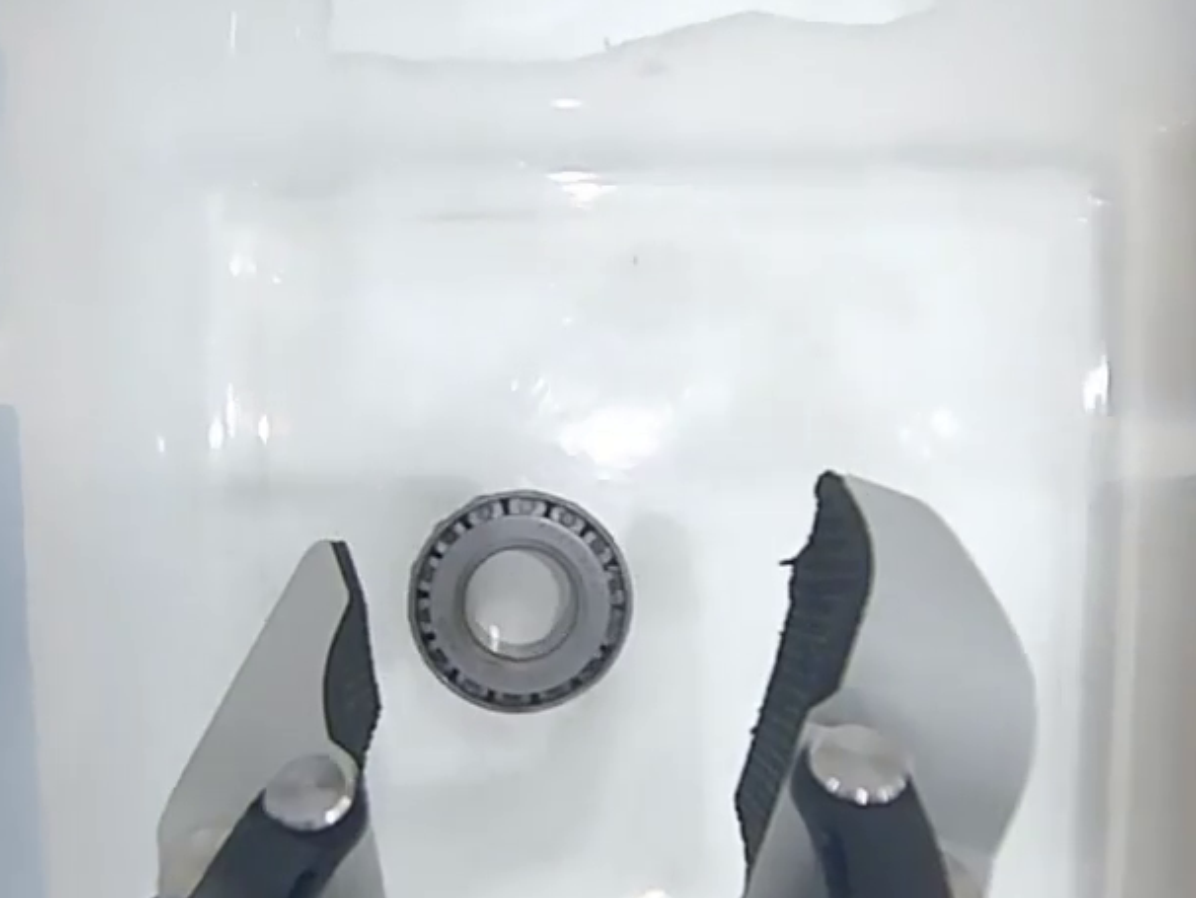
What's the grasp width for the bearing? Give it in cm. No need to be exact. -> 4 cm
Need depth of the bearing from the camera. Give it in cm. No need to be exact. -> 17 cm
